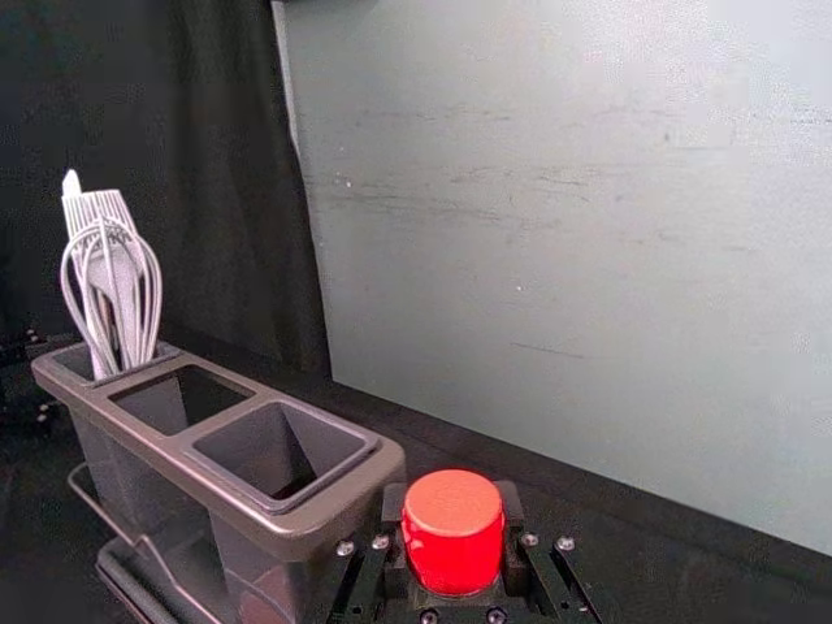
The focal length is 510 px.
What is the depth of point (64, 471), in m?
0.454
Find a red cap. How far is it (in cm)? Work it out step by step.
Location: (453, 531)
Edges: (403, 533), (503, 533)
Span in the image = 503 - 403 = 100 px
Physical span ≈ 2.6 cm
Depth = focal length * physical span / span in the image = 510 * 2.6 / 100 = 13.3 cm
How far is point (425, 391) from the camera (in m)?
0.932
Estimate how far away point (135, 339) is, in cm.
28.9
